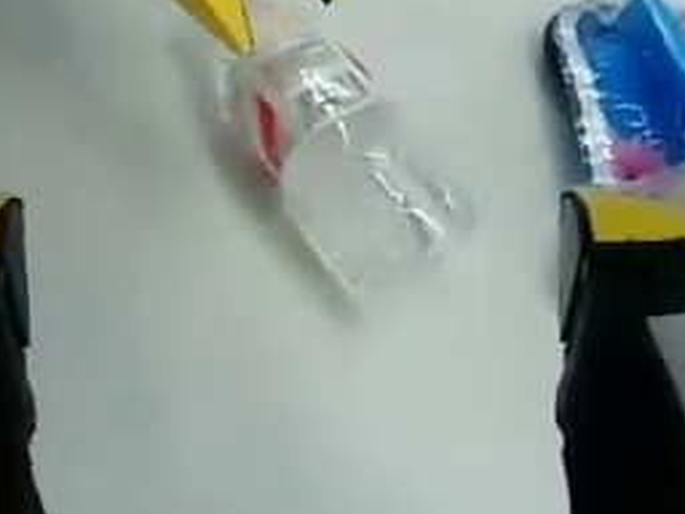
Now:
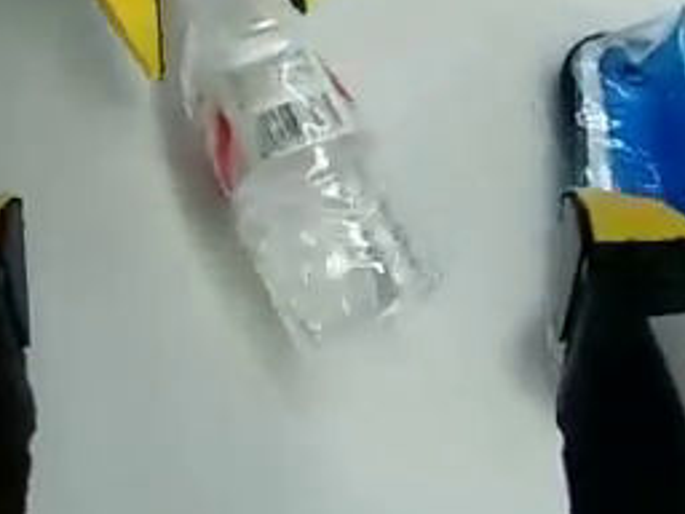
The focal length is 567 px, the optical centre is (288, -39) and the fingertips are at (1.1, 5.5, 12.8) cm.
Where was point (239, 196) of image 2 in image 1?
[285, 173]
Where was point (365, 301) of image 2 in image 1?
[407, 248]
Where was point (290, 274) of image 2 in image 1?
[337, 235]
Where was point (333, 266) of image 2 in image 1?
[376, 221]
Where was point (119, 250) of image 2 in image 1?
[178, 238]
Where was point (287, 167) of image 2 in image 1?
[323, 142]
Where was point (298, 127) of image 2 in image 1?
[325, 106]
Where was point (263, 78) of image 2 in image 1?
[295, 64]
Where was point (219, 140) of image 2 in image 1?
[263, 124]
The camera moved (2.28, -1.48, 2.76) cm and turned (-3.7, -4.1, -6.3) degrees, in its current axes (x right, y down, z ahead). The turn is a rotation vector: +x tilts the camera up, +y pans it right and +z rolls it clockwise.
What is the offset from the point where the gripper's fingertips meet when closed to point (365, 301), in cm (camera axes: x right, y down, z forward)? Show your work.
Same point in image 1: (407, 248)
Lens distortion: too large to triangulate
Estimated depth ~ 16.4 cm
Right of the camera ~ 2.6 cm
Down from the camera ~ 11.4 cm
From the fingertips = (right, down, depth) - fingertips = (2.6, 11.4, 16.4) - (1.1, 5.5, 12.8) = (1.5, 5.9, 3.6) cm
Would the fingertips close on that exact spot? no
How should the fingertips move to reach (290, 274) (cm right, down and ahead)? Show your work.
Same point in image 1: (337, 235)
Lens distortion: too large to triangulate
Estimated depth ~ 16.8 cm
Right of the camera ~ 0.1 cm
Down from the camera ~ 10.4 cm
From the fingertips = (right, down, depth) - fingertips = (0.1, 10.4, 16.8) - (1.1, 5.5, 12.8) = (-1.0, 4.9, 4.0) cm
Would the fingertips close on that exact spot? no
